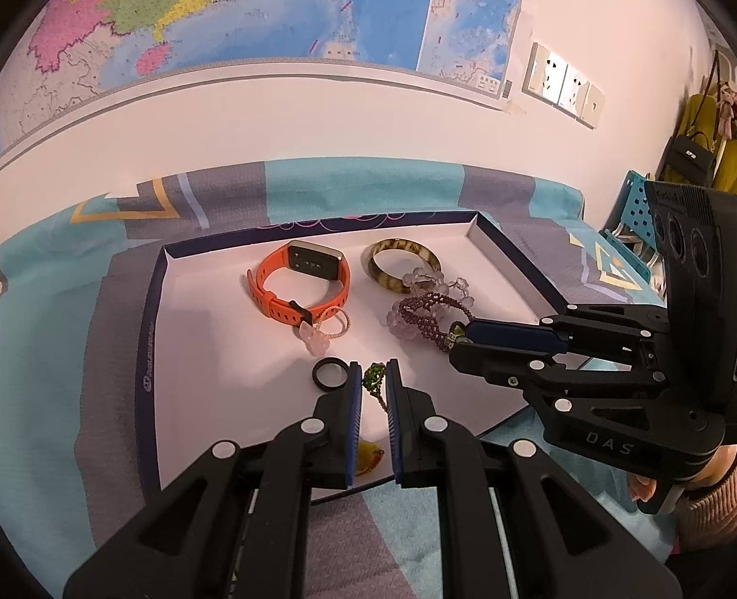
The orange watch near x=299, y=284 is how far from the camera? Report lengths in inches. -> 8.2in
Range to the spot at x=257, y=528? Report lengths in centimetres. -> 4.2cm
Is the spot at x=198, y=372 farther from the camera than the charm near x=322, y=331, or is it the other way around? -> The charm near x=322, y=331
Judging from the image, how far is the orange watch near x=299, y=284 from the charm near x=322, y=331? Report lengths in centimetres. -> 4.6cm
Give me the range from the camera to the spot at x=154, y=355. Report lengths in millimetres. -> 130mm
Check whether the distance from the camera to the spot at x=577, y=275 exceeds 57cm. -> Nope
